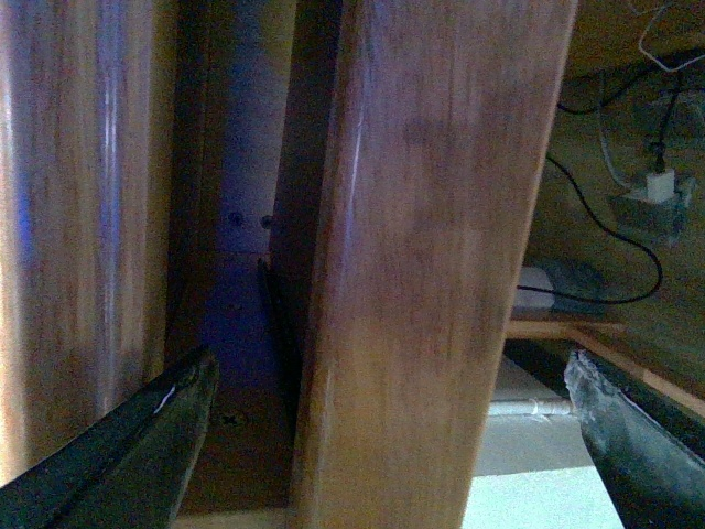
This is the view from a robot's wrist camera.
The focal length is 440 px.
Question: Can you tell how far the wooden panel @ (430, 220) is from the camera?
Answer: 9.2 cm or so.

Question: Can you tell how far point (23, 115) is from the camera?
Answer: 6.8 cm or so.

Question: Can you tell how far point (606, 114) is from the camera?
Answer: 86.7 cm or so.

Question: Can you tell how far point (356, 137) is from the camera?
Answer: 8.6 cm or so.

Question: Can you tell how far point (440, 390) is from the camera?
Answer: 10.3 cm or so.

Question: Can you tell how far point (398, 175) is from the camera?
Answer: 8.9 cm or so.

